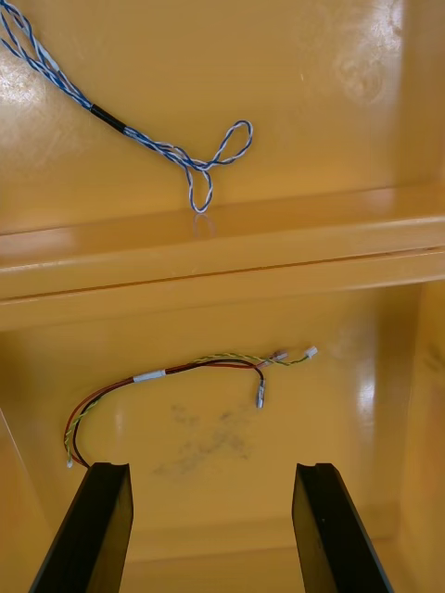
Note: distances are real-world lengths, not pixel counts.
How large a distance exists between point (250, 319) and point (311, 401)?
0.270 feet

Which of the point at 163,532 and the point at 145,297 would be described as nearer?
the point at 145,297

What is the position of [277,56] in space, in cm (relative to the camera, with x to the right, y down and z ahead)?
(3.2, -12.4, 18.6)

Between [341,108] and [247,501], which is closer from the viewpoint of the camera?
[341,108]

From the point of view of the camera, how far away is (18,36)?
0.178 meters

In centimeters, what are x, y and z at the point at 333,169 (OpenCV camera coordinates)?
(6.8, -7.3, 20.8)

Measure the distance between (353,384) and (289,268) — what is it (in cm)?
14.3

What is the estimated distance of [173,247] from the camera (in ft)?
0.521

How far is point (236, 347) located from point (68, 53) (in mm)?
192

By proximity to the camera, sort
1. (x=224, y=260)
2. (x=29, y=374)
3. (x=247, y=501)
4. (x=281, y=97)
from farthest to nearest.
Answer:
(x=247, y=501) > (x=29, y=374) > (x=281, y=97) > (x=224, y=260)

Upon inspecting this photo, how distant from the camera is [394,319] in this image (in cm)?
24.4

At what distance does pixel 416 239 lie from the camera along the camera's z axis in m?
0.159

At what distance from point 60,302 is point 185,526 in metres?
0.249

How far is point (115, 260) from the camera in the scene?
0.160 m

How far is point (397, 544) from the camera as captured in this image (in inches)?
12.44

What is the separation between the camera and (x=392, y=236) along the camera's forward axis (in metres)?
0.158

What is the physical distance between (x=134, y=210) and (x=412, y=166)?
0.532 feet

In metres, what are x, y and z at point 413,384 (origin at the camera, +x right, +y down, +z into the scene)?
(0.144, 0.064, 0.262)

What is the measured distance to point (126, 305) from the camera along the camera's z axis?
16.7cm

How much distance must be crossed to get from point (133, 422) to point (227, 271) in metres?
0.163

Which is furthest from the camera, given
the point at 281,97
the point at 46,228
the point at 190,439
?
the point at 190,439

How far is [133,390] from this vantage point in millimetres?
258
